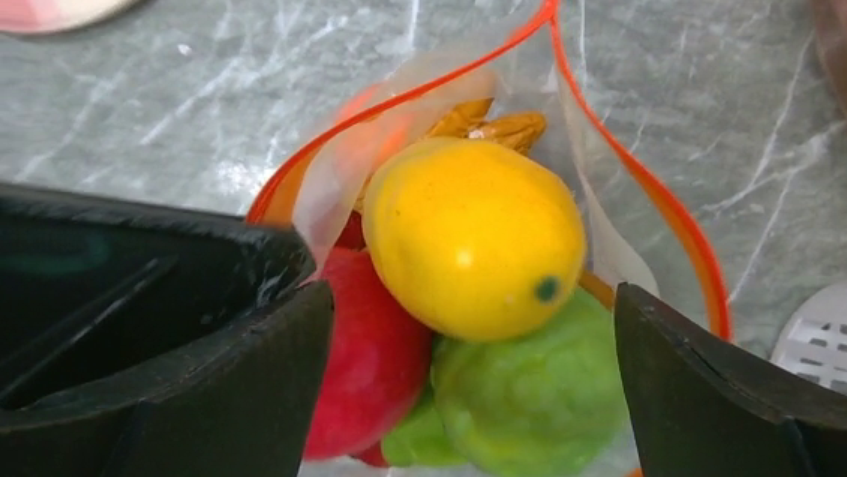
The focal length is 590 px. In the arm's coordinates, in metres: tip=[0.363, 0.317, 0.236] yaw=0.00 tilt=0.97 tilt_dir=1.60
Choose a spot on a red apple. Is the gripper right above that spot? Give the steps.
Red apple: pixel (381, 348)
Spot straight below the gripper: (470, 297)
Gap right in the picture ≈ -0.034 m
Gap up in the picture ≈ -0.018 m
Picture right, in the arm's axes = (cos(yaw), sin(yaw)) = (cos(0.00), sin(0.00)) = (1.000, 0.000)
Picture up, in the arm's axes = (-sin(yaw), cos(yaw)) = (0.000, 1.000)
Move = gap right × picture right + gap up × picture up = -0.034 × (1.000, 0.000) + (-0.018) × (0.000, 1.000) = (-0.034, -0.018) m
Goal = tip + move = (0.363, 0.317) + (-0.034, -0.018) = (0.329, 0.299) m
Distance to move = √((-0.034)² + (-0.018)²) = 0.038 m
Lined up (within 0.02 m)? 0.038 ≥ 0.02, so no
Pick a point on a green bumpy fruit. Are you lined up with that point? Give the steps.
Green bumpy fruit: pixel (531, 407)
Spot straight below the gripper: (470, 297)
Gap right in the picture ≈ 0.016 m
Gap up in the picture ≈ -0.035 m
Picture right, in the arm's axes = (cos(yaw), sin(yaw)) = (cos(0.00), sin(0.00)) = (1.000, 0.000)
Picture up, in the arm's axes = (-sin(yaw), cos(yaw)) = (0.000, 1.000)
Move = gap right × picture right + gap up × picture up = 0.016 × (1.000, 0.000) + (-0.035) × (0.000, 1.000) = (0.016, -0.035) m
Goal = tip + move = (0.363, 0.317) + (0.016, -0.035) = (0.379, 0.282) m
Distance to move = √(0.016² + (-0.035)²) = 0.038 m
Lined up (within 0.02 m)? 0.038 ≥ 0.02, so no
